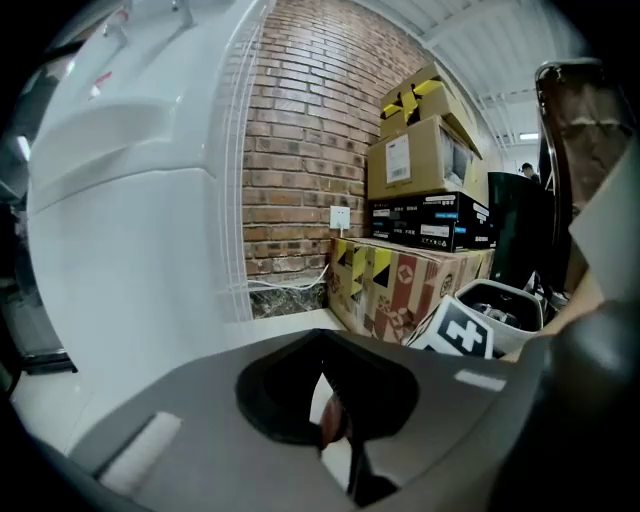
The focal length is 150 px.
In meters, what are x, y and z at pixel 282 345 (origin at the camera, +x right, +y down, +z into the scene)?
(-0.021, 0.052, 0.078)

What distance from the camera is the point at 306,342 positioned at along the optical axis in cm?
8.6

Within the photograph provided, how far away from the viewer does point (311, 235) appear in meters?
0.561

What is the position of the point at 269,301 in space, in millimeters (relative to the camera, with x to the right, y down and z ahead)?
(-184, 171, 533)

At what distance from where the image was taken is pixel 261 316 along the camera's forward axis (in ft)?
1.745

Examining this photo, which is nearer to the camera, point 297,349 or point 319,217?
point 297,349

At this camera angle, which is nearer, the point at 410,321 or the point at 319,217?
the point at 410,321

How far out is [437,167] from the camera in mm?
301

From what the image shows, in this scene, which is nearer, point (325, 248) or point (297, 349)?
point (297, 349)

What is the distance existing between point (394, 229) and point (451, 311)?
458 millimetres

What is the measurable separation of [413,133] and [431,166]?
0.434 feet

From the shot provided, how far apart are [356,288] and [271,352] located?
1.248ft

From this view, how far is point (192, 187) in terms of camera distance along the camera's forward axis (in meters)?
0.087

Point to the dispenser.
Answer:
(131, 231)

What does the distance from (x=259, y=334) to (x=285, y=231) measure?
0.365m

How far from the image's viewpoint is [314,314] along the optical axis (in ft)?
1.895

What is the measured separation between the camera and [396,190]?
0.447m

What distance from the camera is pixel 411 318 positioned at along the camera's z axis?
25.2cm
